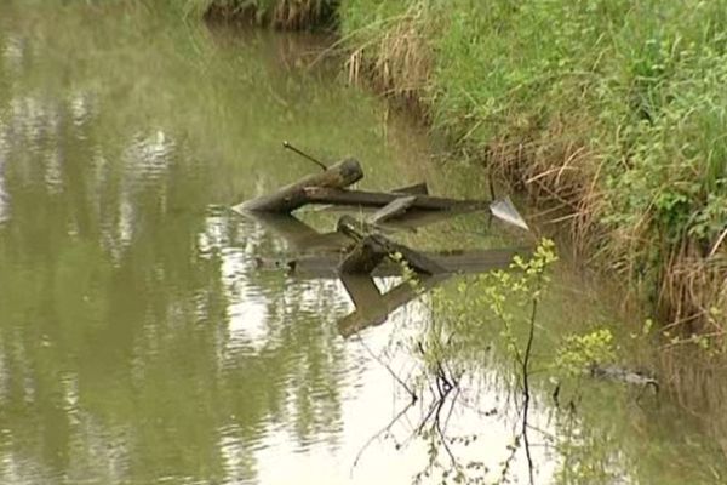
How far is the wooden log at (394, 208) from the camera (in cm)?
1929.7
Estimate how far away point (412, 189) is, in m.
19.98
